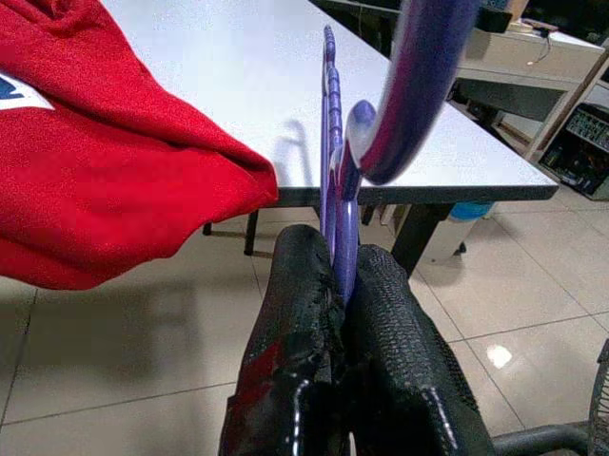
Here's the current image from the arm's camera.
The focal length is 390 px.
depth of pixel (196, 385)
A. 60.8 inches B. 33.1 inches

B

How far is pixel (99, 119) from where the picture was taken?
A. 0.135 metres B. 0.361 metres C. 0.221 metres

C

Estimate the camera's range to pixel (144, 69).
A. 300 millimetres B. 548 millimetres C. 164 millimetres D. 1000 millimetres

A

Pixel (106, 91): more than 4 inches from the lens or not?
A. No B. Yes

B

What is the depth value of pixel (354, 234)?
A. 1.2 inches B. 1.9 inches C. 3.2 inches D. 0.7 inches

C

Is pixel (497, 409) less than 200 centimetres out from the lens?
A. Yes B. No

A

